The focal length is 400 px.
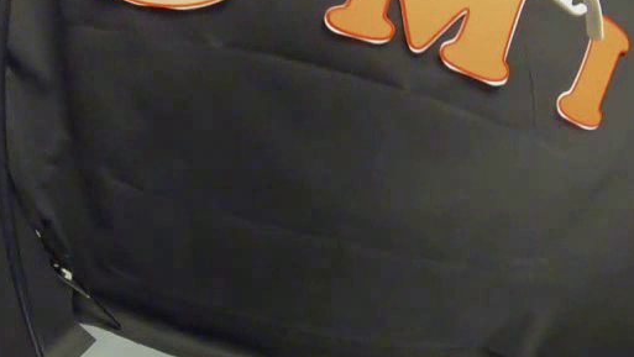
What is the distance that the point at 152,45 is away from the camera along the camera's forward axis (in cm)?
64.1

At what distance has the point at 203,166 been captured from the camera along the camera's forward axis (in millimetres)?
766

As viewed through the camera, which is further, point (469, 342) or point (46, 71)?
point (469, 342)

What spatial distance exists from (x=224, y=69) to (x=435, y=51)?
0.37 meters

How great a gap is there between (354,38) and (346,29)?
0.02 metres

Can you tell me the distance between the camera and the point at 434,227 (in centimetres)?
78.4

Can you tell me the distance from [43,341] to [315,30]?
1100mm

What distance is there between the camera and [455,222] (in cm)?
77.3

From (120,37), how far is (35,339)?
0.62 meters

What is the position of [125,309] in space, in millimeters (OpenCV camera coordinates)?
(-575, 450, 1035)

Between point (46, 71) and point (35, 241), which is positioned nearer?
point (46, 71)

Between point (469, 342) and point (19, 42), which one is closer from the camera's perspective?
point (19, 42)

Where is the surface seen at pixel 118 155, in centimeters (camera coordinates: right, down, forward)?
(-41.9, -6.7, 76.6)

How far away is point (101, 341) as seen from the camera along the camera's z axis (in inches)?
38.83

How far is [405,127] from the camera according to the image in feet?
2.28

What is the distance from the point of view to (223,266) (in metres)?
0.90

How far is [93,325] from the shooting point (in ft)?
3.38

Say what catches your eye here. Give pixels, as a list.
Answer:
- black cable (4, 182)
